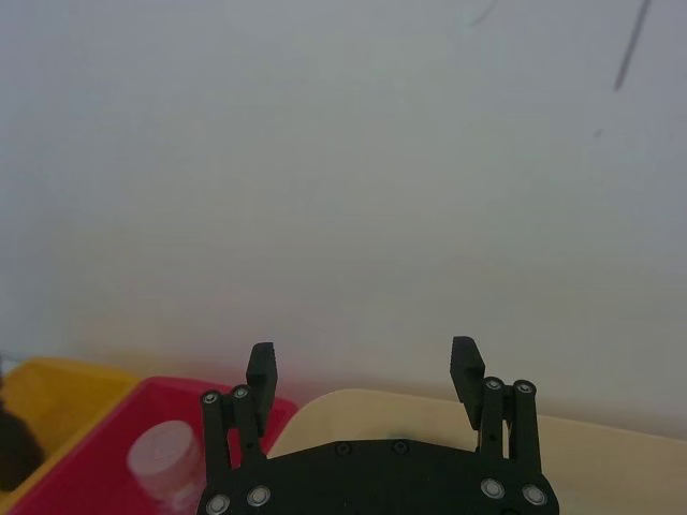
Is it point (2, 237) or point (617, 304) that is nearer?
point (617, 304)

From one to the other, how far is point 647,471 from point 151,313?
0.459 meters

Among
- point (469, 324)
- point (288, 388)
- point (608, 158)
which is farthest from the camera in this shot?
point (288, 388)

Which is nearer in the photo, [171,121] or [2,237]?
[171,121]

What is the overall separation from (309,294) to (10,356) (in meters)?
0.528

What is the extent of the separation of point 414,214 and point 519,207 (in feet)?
0.210

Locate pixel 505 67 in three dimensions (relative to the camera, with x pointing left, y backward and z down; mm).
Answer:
(-82, -214, -98)

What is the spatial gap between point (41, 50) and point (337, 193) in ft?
0.847

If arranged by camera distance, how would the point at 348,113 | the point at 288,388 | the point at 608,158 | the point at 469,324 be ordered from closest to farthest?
the point at 608,158 → the point at 348,113 → the point at 469,324 → the point at 288,388

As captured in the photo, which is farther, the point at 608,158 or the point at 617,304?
the point at 617,304

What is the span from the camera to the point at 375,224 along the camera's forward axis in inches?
11.58

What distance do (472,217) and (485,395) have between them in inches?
5.70

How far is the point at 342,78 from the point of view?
24.8 centimetres

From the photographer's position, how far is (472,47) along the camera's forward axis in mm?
215

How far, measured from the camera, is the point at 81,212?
0.411 metres

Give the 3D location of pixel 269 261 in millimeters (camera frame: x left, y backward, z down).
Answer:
(63, -350, 3)

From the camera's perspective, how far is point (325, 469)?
0.104 meters

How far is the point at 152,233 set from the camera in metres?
0.387

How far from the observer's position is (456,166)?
0.251 m

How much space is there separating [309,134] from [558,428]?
275 millimetres

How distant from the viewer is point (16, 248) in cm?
48.3

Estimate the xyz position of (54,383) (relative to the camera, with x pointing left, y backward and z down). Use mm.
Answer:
(335, -480, 145)

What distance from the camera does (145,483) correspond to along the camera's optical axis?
32.7 centimetres
